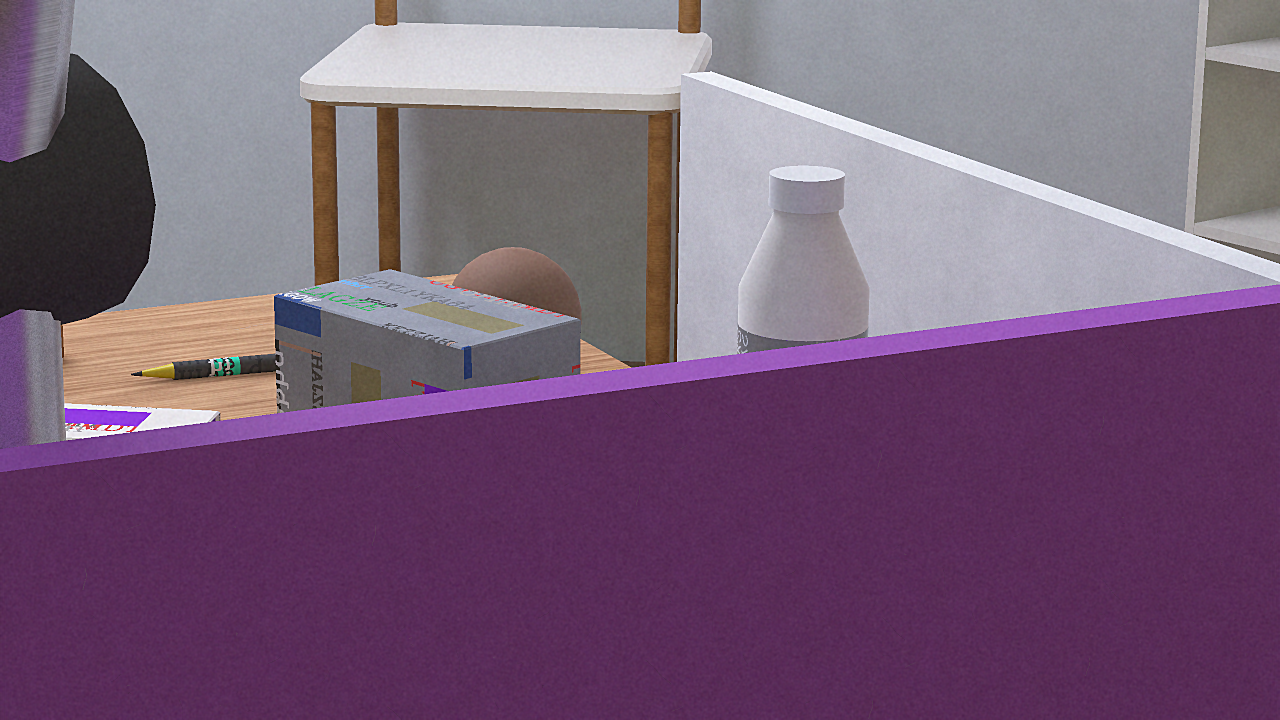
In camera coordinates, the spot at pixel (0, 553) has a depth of 744 mm.
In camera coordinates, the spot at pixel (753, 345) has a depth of 1105 mm.
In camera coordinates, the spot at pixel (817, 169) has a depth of 1111 mm.
